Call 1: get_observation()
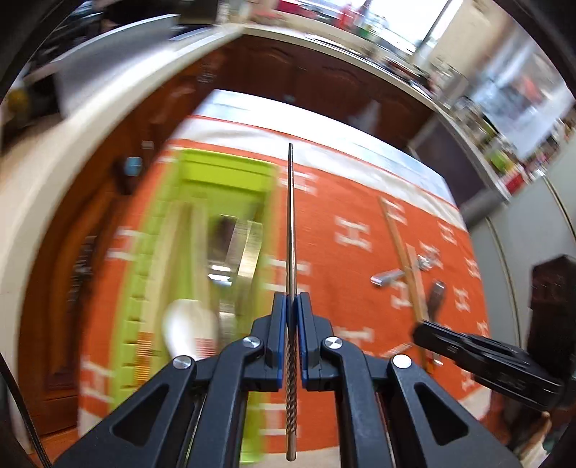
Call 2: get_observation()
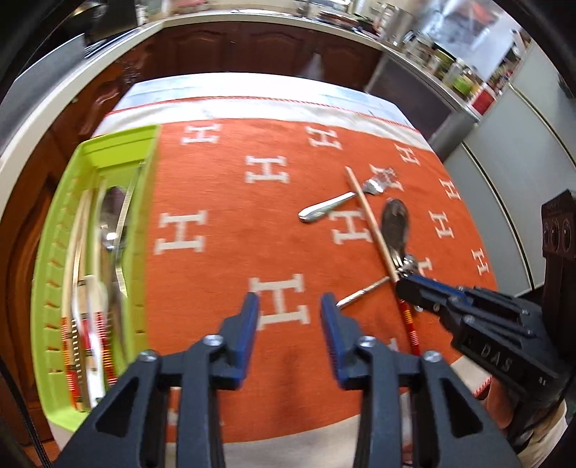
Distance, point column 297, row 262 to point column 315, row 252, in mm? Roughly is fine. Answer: 22
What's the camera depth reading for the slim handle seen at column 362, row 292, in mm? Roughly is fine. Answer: 199
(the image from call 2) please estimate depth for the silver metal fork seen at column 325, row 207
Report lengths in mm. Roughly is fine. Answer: 234
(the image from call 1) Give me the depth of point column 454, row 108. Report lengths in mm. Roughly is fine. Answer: 821
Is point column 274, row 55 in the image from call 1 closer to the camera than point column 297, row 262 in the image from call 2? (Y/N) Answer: N
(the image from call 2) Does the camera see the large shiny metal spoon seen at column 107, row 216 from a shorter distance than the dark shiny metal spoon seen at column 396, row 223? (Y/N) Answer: Y
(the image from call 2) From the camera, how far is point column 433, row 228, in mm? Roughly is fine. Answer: 268
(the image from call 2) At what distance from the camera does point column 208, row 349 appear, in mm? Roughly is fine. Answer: 71
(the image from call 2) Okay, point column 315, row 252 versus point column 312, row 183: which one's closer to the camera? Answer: point column 315, row 252
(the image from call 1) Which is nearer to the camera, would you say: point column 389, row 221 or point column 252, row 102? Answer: point column 389, row 221
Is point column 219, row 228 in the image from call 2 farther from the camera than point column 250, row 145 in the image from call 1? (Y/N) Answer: N
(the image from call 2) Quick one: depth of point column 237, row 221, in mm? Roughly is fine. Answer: 208
